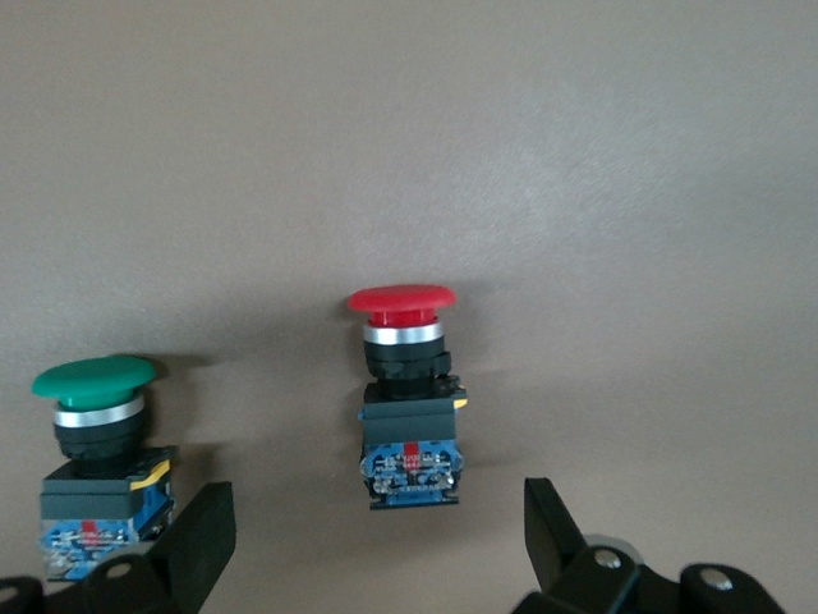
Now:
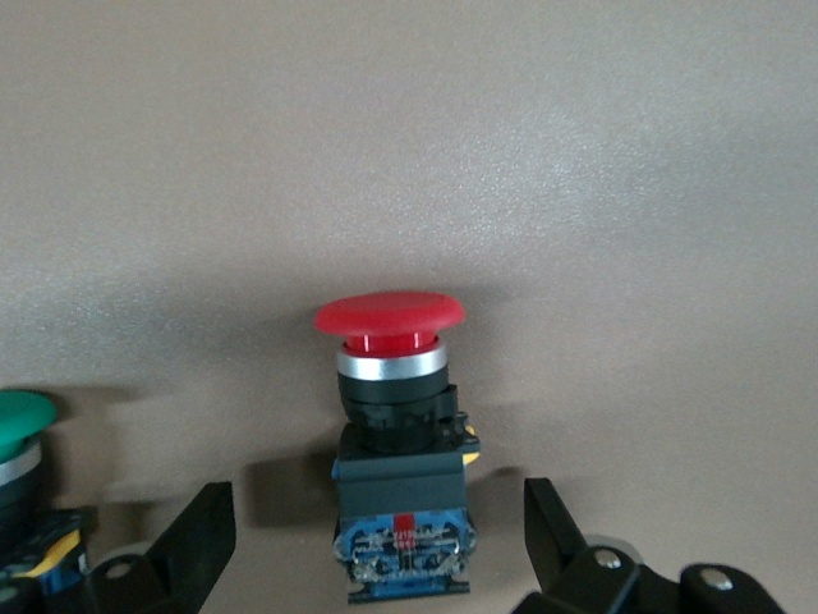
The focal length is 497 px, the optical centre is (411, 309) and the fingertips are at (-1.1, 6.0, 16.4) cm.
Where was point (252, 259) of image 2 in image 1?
[299, 259]
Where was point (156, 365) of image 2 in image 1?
[226, 339]
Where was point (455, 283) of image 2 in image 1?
[451, 278]
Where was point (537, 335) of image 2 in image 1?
[514, 319]
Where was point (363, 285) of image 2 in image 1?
[382, 280]
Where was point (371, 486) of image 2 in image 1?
[387, 422]
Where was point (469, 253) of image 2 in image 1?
[462, 256]
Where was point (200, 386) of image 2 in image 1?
[258, 355]
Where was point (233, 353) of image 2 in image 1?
[284, 330]
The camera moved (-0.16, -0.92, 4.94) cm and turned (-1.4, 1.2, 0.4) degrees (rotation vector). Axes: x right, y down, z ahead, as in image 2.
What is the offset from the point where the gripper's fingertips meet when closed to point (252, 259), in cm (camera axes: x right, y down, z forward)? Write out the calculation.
Match in image 1: (299, 259)
Lens distortion: small
Without the rotation = (299, 259) rotated by (1.4, -1.2, -0.4) degrees = (287, 247)
Shift in x = 287 - 252 = 35 px
Pixels from centre = 287 - 411 = -124 px
Depth = (focal length * move right - pixels from centre * move ahead) / shift = (497 * (-0.16) - (-124) * 4.94) / 35 = (-79.52 - (-612.56)) / 35 = 533.04 / 35 = 15.2 cm
Right of the camera = (x - centre x) * depth / focal length = (252 - 411) * 15.2 / 497 = -4.9 cm
Down from the camera = (y - centre y) * depth / focal length = (259 - 309) * 15.2 / 497 = -1.5 cm
From the fingertips = (right, down, depth) - fingertips = (-4.9, -1.5, 15.2) - (-1.1, 6.0, 16.4) = (-3.8, -7.5, -1.2) cm
Between the fingers? no
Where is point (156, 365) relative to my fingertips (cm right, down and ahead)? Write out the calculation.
Match in image 1: (226, 339)
Lens distortion: small
Without the rotation = (226, 339) rotated by (1.4, -1.2, -0.4) degrees = (214, 328)
Shift in x = 214 - 156 = 58 px
Pixels from centre = 214 - 411 = -197 px
Depth = (focal length * move right - pixels from centre * move ahead) / shift = (497 * (-0.16) - (-197) * 4.94) / 58 = (-79.52 - (-973.18)) / 58 = 893.66 / 58 = 15.4 cm
Right of the camera = (x - centre x) * depth / focal length = (156 - 411) * 15.4 / 497 = -7.9 cm
Down from the camera = (y - centre y) * depth / focal length = (365 - 309) * 15.4 / 497 = 1.7 cm
From the fingertips = (right, down, depth) - fingertips = (-7.9, 1.7, 15.4) - (-1.1, 6.0, 16.4) = (-6.8, -4.3, -1.0) cm
Between the fingers? no
